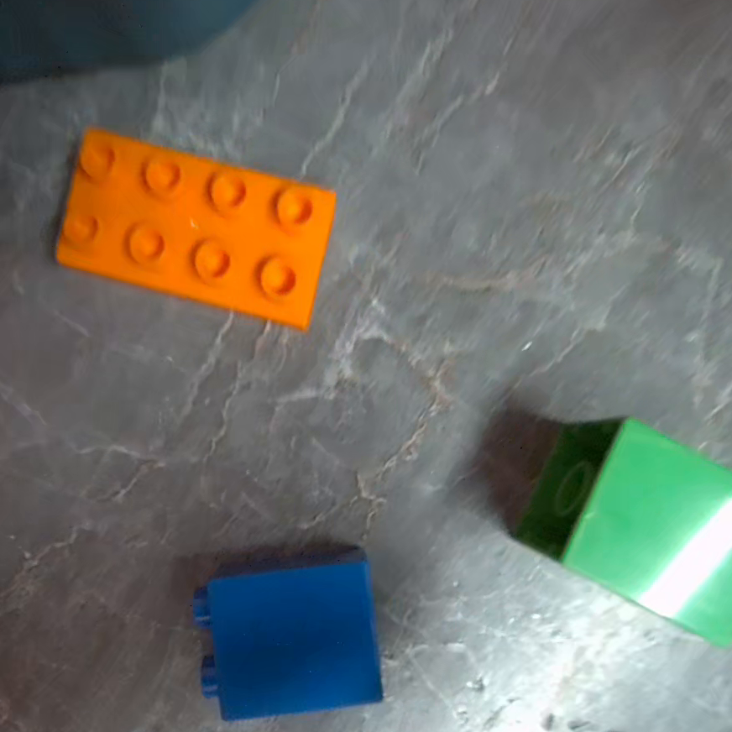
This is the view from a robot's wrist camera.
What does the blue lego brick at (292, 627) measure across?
3.8 centimetres.
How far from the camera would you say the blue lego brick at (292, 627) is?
13.2 centimetres.
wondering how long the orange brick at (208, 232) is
6.3 centimetres.
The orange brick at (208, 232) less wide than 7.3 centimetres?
Yep.
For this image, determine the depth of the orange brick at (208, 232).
13.8 centimetres.
